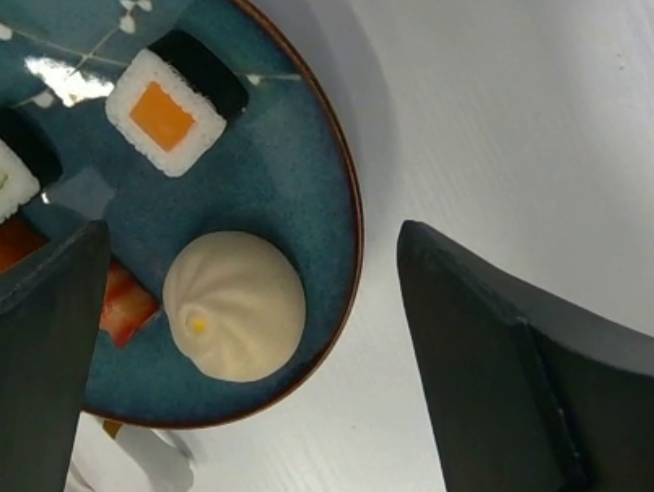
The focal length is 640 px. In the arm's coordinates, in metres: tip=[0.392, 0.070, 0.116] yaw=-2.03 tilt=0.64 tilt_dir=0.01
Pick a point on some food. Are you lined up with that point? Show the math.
Food: pixel (231, 297)
Where the gripper would land if it went straight down: (326, 144)
Gap right in the picture ≈ -0.029 m
Gap up in the picture ≈ -0.056 m
Picture right, in the arm's axes = (cos(yaw), sin(yaw)) = (cos(-2.03), sin(-2.03)) = (-0.443, -0.896)
Picture up, in the arm's axes = (-sin(yaw), cos(yaw)) = (0.896, -0.443)
Move = gap right * picture right + gap up * picture up = -0.029 * (-0.443, -0.896) + (-0.056) * (0.896, -0.443) = (-0.037, 0.051) m
New position = tip + move = (0.392, 0.070) + (-0.037, 0.051) = (0.355, 0.121) m
Length of the move = sqrt((-0.037)^2 + 0.051^2) = 0.063 m
Lined up (within 0.02 m)? 0.063 >= 0.02, so no
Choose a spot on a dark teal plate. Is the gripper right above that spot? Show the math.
Dark teal plate: pixel (80, 0)
Where the gripper would land if it went straight down: (326, 144)
Gap right in the picture ≈ -0.096 m
Gap up in the picture ≈ 0.046 m
Picture right, in the arm's axes = (cos(yaw), sin(yaw)) = (cos(-2.03), sin(-2.03)) = (-0.443, -0.896)
Picture up, in the arm's axes = (-sin(yaw), cos(yaw)) = (0.896, -0.443)
Move = gap right * picture right + gap up * picture up = -0.096 * (-0.443, -0.896) + 0.046 * (0.896, -0.443) = (0.084, 0.066) m
New position = tip + move = (0.392, 0.070) + (0.084, 0.066) = (0.476, 0.136) m
Length of the move = sqrt(0.084^2 + 0.066^2) = 0.107 m
Lined up (within 0.02 m)? 0.107 >= 0.02, so no
